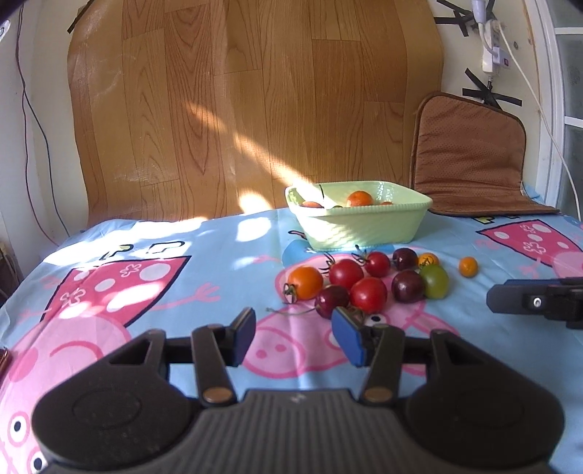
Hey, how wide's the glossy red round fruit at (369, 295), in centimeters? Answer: 2.8 centimeters
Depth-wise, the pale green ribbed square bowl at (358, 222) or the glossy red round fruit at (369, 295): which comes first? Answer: The glossy red round fruit
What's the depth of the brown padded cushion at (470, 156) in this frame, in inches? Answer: 19.1 inches
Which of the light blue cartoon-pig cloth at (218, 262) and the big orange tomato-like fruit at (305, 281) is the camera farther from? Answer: The light blue cartoon-pig cloth
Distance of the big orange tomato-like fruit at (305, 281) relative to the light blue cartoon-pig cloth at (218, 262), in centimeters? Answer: 12.4 centimeters
